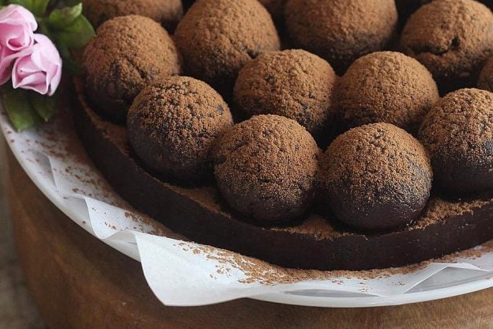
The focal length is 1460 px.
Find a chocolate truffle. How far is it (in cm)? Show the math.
Pixel: (340, 15)
Edge pixels: (285, 14), (397, 16)
Apparent span = sqrt((397 - 285)^2 + (16 - 14)^2) = 112 px
Real span ≈ 2.8 cm
Distance = focal length * real span / apparent span = 1460 * 2.8 / 112 = 36.5 cm
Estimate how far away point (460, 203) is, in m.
0.34
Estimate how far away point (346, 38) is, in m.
0.36
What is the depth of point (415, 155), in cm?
33.1
